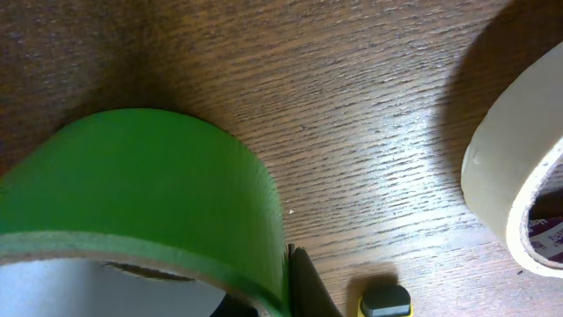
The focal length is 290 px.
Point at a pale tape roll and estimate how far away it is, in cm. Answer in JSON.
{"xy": [515, 149], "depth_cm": 8.2}
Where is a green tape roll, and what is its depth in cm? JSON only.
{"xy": [143, 192], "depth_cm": 6.1}
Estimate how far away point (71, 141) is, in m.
0.073
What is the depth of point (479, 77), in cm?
8.8
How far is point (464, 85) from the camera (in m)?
0.089
